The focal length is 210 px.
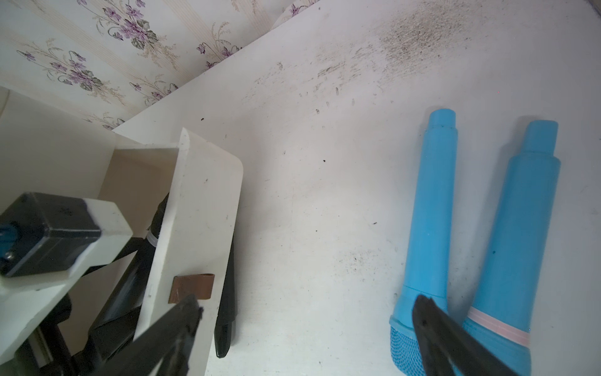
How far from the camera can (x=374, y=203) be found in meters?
0.251

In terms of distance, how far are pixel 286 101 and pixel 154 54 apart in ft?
1.258

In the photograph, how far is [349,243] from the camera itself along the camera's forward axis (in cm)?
25.3

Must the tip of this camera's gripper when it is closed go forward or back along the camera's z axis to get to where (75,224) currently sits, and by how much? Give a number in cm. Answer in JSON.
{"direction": "forward", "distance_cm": 2.8}

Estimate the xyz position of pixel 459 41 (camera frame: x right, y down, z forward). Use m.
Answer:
(0.191, -0.166, 0.257)

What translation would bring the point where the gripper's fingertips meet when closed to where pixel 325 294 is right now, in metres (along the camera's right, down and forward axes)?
(0.027, 0.069, 0.155)

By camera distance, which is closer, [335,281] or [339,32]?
[335,281]

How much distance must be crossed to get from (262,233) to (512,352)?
26.8 cm

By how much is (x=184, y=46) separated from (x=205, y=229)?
46.9 cm

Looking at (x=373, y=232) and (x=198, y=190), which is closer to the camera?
(x=198, y=190)

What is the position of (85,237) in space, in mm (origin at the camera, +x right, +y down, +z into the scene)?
(-128, 28, 124)

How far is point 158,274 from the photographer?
174 millimetres

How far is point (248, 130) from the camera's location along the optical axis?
1.231 ft

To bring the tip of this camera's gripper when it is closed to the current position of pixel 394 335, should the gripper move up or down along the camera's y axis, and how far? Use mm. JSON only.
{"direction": "down", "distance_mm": 71}

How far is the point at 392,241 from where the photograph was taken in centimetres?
23.3

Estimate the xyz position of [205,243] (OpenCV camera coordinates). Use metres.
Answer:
(-0.096, 0.052, 0.208)

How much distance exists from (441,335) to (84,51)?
747 millimetres

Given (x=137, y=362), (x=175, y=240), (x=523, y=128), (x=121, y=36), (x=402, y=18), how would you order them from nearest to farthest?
(x=137, y=362)
(x=175, y=240)
(x=523, y=128)
(x=402, y=18)
(x=121, y=36)

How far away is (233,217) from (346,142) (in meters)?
0.171

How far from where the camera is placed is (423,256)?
191mm

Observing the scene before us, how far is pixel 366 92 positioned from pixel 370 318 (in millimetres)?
262

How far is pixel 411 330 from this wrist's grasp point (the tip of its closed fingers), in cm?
13.0

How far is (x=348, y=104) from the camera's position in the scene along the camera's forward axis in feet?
0.986

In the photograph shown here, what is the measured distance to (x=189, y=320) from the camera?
0.088 m

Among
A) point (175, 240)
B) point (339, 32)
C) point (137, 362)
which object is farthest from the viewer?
point (339, 32)

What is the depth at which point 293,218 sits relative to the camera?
0.292 m

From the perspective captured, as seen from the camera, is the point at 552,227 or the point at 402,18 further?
the point at 402,18
